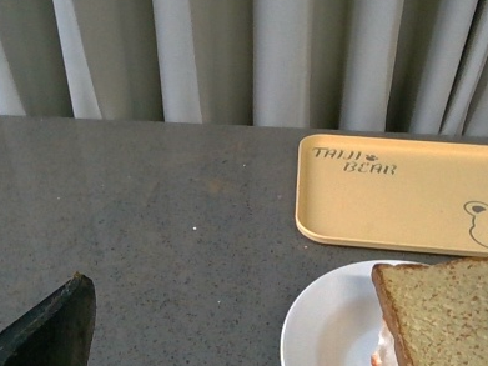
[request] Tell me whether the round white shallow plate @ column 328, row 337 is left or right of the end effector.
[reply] right
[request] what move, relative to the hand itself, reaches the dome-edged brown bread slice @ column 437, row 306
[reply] right 12.2 centimetres, down 17.1 centimetres, forward 17.6 centimetres
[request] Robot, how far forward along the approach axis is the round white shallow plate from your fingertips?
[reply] 19.3 centimetres
